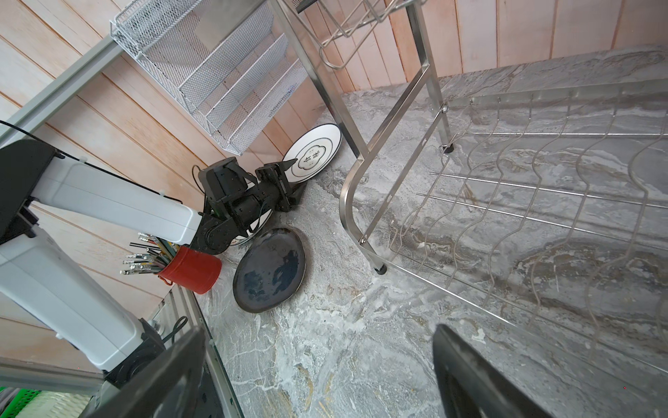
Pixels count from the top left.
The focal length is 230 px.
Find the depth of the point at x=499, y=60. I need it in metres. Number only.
0.455

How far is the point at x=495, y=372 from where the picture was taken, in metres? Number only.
0.068

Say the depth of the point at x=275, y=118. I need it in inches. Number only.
29.6

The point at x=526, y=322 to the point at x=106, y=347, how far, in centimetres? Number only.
50.2

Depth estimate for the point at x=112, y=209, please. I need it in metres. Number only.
0.314

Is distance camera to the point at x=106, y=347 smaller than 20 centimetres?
no

